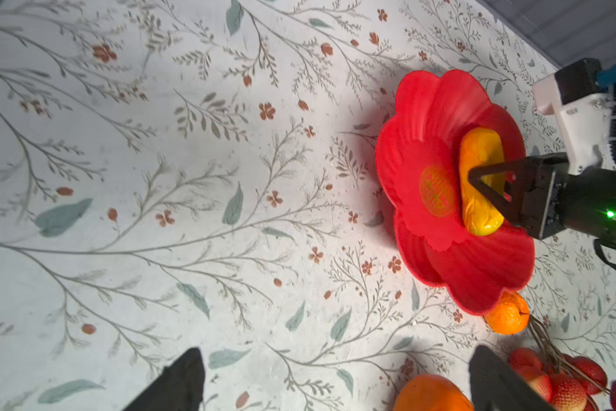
Q: Say right or left: where is the fruit bowl at 480,266 relative to the gripper jaws in the photo?
A: right
Q: Which sideways move, left or right, lines the gripper up with the yellow fruit at 482,219?
A: right
Q: Based on this photo, does the round orange at 506,319 appear left of the end effector?
A: Nope.
Q: For the round orange at 506,319 to reach the yellow fruit at 482,219, which vertical direction in the image does it need to move?
A: up
